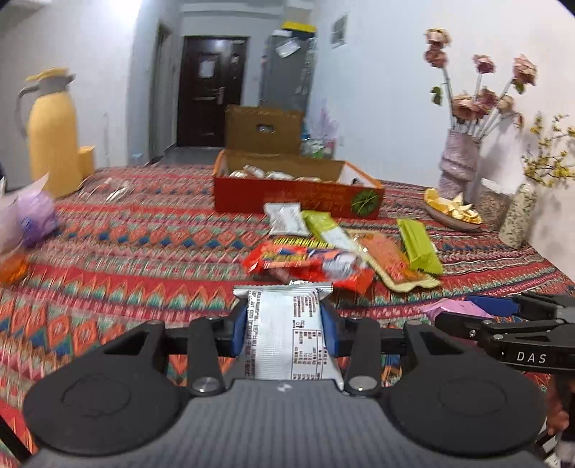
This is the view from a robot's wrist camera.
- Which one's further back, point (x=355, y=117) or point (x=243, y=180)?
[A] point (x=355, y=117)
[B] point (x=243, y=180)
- A
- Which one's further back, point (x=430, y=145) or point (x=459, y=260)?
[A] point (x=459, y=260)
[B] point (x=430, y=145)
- B
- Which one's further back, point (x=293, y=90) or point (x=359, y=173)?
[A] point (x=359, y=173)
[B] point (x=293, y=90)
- B
